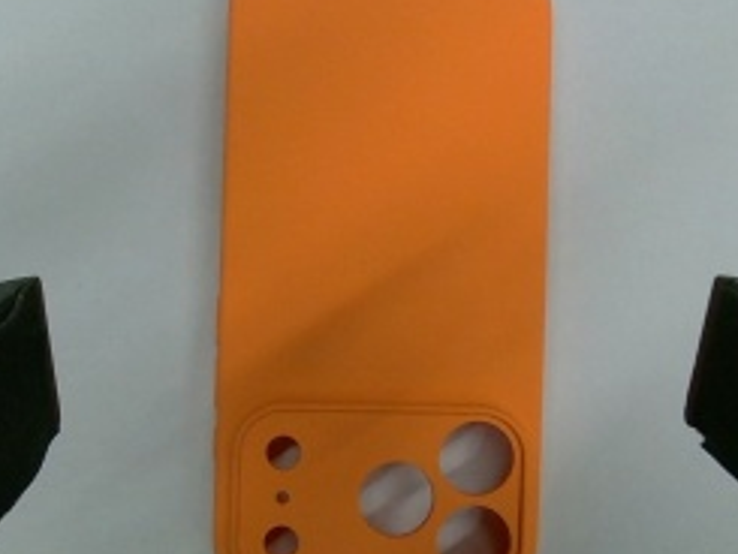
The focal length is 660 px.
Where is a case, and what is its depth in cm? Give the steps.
Position in the image: (378, 212)
Opposite edges: (222, 268), (544, 277)
Size in the image = sqrt((544 - 222)^2 + (277 - 268)^2) = 322 px
Physical size: about 7.5 cm
Depth = focal length * physical size / size in the image = 660 * 7.5 / 322 = 15.4 cm
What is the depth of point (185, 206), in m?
0.160
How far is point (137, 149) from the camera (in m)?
0.159
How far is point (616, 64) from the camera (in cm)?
16.4
